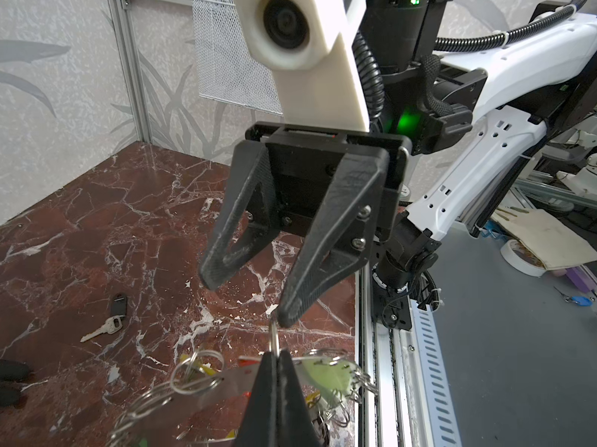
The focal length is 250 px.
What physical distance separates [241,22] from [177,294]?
0.421 metres

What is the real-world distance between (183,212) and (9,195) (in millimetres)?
342

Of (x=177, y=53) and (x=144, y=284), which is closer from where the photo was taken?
(x=144, y=284)

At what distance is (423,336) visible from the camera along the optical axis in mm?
472

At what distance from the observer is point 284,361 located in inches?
3.33

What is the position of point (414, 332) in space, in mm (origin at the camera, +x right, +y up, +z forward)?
(205, -184, 473)

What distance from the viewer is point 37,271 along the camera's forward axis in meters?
0.397

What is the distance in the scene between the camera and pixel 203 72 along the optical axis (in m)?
0.607

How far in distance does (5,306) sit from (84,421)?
22.8cm

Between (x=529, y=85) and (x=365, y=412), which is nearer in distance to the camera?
(x=529, y=85)

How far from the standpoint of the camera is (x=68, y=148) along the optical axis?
0.569 metres

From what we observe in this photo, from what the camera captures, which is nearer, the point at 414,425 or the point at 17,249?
the point at 414,425

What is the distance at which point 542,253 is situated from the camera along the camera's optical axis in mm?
662

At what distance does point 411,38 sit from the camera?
167 millimetres

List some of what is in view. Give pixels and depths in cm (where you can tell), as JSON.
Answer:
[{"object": "keyring", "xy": [178, 383]}, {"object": "black tag", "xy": [119, 306], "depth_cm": 38.6}]

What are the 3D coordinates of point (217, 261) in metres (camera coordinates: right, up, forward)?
(-0.040, -0.018, 0.121)

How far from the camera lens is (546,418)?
41.7 centimetres

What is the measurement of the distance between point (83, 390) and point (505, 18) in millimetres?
923
